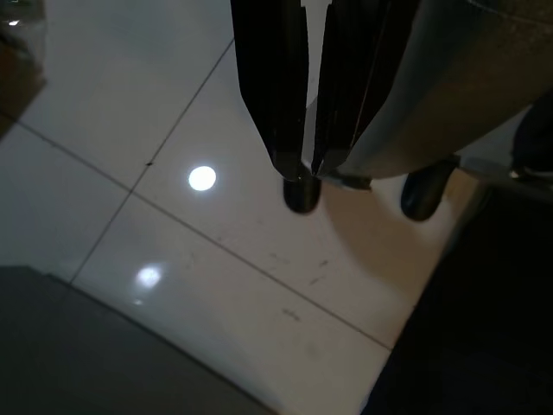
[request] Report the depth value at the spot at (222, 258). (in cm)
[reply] 60 cm
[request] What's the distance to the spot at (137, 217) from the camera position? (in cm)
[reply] 59 cm
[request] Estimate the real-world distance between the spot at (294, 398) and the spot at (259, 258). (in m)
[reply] 0.24 m
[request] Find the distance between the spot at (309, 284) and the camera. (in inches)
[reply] 24 in
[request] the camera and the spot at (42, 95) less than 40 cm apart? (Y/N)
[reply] N
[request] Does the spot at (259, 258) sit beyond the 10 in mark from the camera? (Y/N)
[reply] Y
